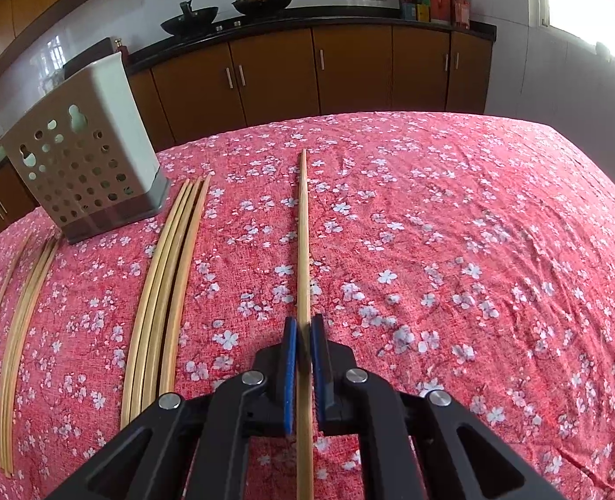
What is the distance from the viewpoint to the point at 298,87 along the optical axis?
113.7 centimetres

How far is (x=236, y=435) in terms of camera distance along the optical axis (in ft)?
0.165

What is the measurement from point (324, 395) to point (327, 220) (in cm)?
12.9

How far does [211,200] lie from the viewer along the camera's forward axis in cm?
21.1

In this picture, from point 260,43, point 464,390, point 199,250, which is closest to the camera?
point 464,390

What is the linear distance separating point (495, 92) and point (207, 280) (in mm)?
1933

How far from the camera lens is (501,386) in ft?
0.307

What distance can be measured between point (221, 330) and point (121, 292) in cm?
8.9

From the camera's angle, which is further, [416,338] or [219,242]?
[219,242]

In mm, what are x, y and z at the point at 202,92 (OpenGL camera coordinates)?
(-486, 738, -1037)

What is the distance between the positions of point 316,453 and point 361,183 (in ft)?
0.607

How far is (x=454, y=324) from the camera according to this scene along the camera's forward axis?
0.121 meters

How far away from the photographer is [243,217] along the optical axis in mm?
191

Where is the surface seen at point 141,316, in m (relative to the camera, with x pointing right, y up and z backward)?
(-0.099, -0.039, -0.136)

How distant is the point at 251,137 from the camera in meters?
0.284

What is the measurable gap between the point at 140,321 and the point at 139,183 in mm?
115

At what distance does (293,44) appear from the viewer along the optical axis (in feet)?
3.176

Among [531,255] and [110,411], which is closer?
[110,411]

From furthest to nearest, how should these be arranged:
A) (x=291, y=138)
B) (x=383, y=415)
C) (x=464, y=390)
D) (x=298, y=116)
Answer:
(x=298, y=116), (x=291, y=138), (x=464, y=390), (x=383, y=415)

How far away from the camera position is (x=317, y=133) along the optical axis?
10.74 inches

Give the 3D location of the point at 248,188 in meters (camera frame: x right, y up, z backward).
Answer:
(-0.048, 0.051, -0.215)

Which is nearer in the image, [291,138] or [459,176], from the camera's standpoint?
[459,176]

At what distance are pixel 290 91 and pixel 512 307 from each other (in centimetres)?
131.7
